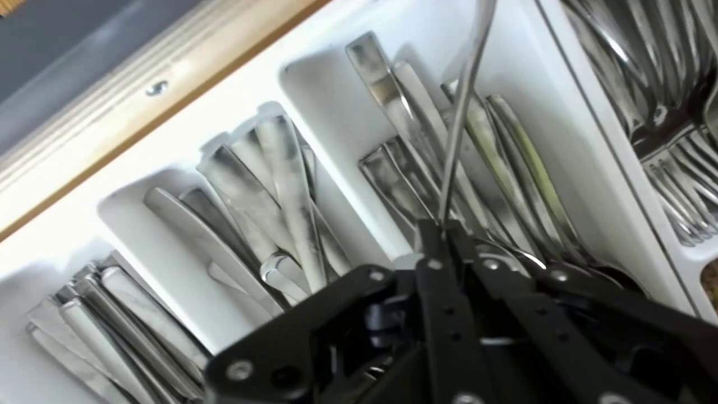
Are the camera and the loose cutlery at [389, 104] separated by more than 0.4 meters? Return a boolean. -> False
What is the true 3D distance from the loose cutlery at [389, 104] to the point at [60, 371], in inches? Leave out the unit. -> 10.8
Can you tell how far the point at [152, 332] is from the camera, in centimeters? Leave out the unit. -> 26.8
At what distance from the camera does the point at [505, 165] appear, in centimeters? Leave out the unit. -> 24.0
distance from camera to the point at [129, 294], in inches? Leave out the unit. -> 10.1
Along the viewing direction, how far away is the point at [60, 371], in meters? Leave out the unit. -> 0.272
